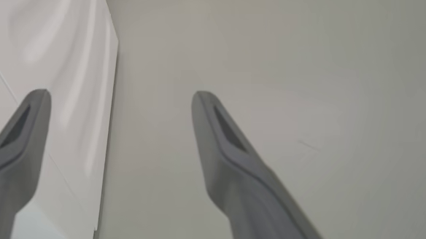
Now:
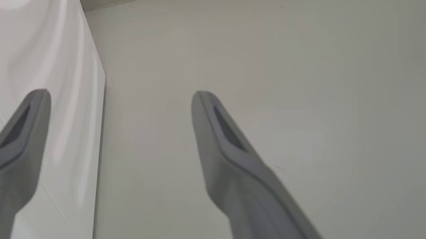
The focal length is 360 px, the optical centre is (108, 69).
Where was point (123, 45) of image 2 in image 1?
[138, 11]
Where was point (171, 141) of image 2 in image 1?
[186, 112]
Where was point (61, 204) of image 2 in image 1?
[68, 172]
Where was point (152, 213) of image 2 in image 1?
[164, 185]
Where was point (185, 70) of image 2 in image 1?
[203, 38]
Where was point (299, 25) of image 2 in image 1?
out of view
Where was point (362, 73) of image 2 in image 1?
[397, 46]
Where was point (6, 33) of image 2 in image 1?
out of view
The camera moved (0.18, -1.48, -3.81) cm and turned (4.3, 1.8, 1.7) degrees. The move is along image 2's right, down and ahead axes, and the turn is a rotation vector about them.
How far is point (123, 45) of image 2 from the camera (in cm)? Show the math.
In image 1: (138, 11)
Lens distortion: small
With the camera's turn undone = (138, 11) rotated by (-4.3, -1.8, -1.7) degrees = (125, 38)
Disparity in y = 38 - 45 = -7 px, too small to triangulate
Depth by eye ≈ 90.3 cm
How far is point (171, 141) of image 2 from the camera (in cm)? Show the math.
In image 1: (186, 112)
Lens distortion: small
With the camera's turn undone = (186, 112) rotated by (-4.3, -1.8, -1.7) degrees = (177, 137)
Disparity in x = 177 - 171 = 6 px, too small to triangulate
Depth by eye ≈ 62.6 cm
